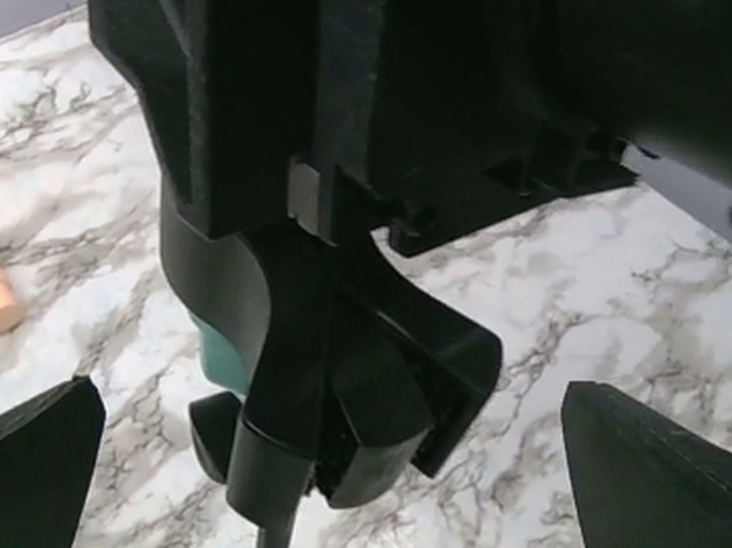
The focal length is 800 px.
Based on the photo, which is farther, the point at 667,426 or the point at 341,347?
the point at 341,347

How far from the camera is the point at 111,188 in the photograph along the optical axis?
1.950ft

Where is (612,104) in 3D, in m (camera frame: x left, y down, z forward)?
(-0.024, -0.017, 0.079)

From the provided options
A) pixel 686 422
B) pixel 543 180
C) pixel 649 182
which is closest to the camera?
pixel 543 180

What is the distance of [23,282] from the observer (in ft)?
1.755

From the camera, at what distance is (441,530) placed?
0.461 meters

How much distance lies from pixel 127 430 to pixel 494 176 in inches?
16.38

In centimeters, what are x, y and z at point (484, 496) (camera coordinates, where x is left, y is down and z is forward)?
(-7.1, 13.4, 47.7)

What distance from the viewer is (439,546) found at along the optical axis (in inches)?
17.91

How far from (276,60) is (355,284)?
0.065 metres

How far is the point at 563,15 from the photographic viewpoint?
2.98 inches

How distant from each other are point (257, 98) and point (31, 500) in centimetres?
6.9

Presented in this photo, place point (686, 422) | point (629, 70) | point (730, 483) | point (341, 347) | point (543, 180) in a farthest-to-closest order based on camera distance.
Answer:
point (686, 422) > point (341, 347) > point (543, 180) > point (730, 483) > point (629, 70)

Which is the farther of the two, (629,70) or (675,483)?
(675,483)

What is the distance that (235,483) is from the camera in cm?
14.7

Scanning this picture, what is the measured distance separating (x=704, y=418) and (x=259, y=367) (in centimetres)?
46.5

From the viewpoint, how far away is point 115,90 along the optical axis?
25.94 inches

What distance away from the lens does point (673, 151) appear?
0.079m

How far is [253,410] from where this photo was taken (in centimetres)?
13.5

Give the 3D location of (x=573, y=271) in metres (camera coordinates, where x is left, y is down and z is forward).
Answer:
(-0.155, -0.001, 0.594)

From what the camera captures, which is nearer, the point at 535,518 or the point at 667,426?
the point at 667,426

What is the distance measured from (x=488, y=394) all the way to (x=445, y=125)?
0.234 feet
